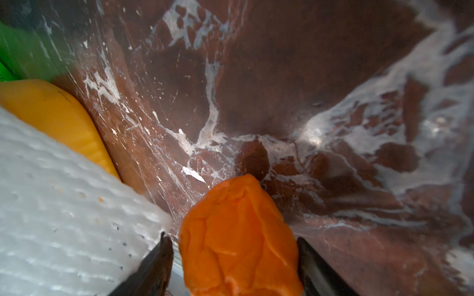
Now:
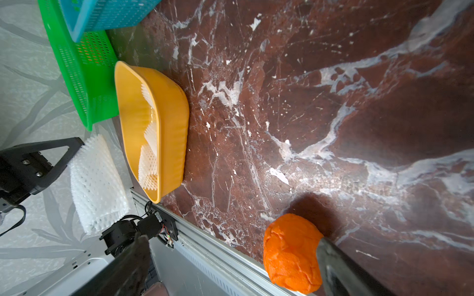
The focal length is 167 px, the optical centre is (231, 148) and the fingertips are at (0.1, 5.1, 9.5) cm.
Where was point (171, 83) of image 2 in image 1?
[52, 92]
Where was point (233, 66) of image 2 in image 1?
[92, 48]
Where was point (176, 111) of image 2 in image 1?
[66, 126]
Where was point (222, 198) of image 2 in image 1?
[165, 208]
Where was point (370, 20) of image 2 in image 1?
out of view
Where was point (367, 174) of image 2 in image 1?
[265, 152]
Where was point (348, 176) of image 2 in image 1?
[250, 160]
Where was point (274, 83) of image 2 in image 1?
[135, 57]
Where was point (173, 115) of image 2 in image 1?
[62, 132]
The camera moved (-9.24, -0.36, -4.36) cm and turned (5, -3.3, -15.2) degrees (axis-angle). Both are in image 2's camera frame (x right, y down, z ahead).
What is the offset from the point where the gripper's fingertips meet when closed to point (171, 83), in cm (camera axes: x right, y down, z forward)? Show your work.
Same point in image 1: (52, 92)
Lens distortion: small
Corrected for the turn = (52, 92) rotated by (-5, 3.3, 15.2) degrees = (94, 71)
Shift in x = 94 − 171 = -77 px
Pixels from centre = 94 − 231 = -137 px
Depth = (focal length × move right − pixels from centre × move ahead) / shift = (167 × (-9.24) − (-137) × (-4.36)) / (-77) = (-1543.08 − 597.32) / (-77) = -2140.4 / (-77) = 27.8 cm
Right of the camera ≈ -10.0 cm
Down from the camera ≈ -10.1 cm
From the fingertips = (right, down, depth) − fingertips = (-10.0, -10.1, 27.8) − (0.1, 5.1, 9.5) = (-10.1, -15.2, 18.3) cm
Would the fingertips close on that exact spot? no
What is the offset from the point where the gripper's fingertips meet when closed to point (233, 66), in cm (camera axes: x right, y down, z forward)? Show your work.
Same point in image 1: (92, 48)
Lens distortion: small
Corrected for the turn = (92, 48) rotated by (-5, 3.3, 15.2) degrees = (140, 42)
Shift in x = 140 − 233 = -93 px
Pixels from centre = 140 − 231 = -91 px
Depth = (focal length × move right − pixels from centre × move ahead) / shift = (167 × (-9.24) − (-91) × (-4.36)) / (-93) = (-1543.08 − 396.76) / (-93) = -1939.84 / (-93) = 20.9 cm
Right of the camera ≈ 0.2 cm
Down from the camera ≈ -9.6 cm
From the fingertips = (right, down, depth) − fingertips = (0.2, -9.6, 20.9) − (0.1, 5.1, 9.5) = (0.1, -14.7, 11.4) cm
Would the fingertips close on that exact spot? no
